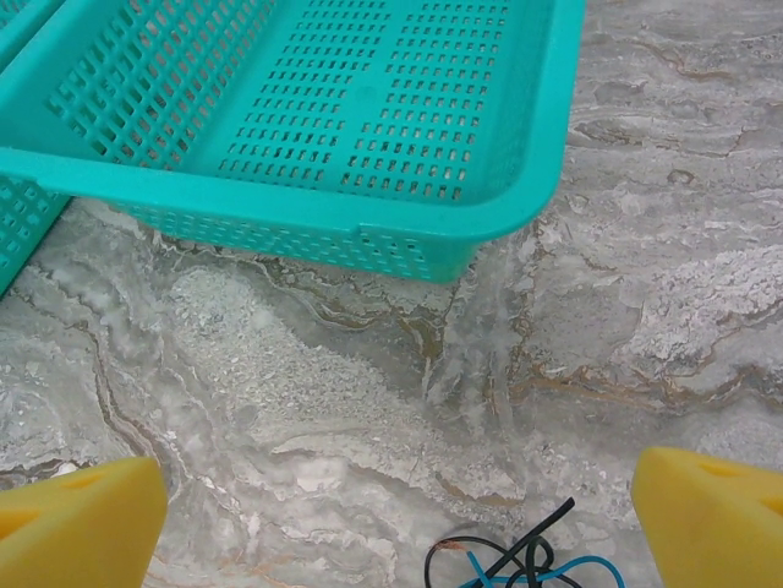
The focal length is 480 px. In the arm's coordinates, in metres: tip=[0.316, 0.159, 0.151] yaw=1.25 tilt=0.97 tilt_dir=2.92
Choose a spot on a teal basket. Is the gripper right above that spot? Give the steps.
Teal basket: at (373, 135)
Going straight down, the gripper lands at: (444, 527)
Offset right in the image ≈ -0.029 m
Offset up in the image ≈ 0.237 m
Image right, in the arm's axes = (cos(yaw), sin(yaw)) = (cos(1.25), sin(1.25)) = (0.315, 0.949)
Image up, in the arm's axes = (-sin(yaw), cos(yaw)) = (-0.949, 0.315)
Move = offset right × image right + offset up × image up = -0.029 × (0.315, 0.949) + 0.237 × (-0.949, 0.315) = (-0.234, 0.047) m
Goal = tip + move = (0.316, 0.159) + (-0.234, 0.047) = (0.082, 0.206) m
Distance to move = √((-0.234)² + 0.047²) = 0.239 m
Lined up (within 0.02 m)? 0.239 ≥ 0.02, so no
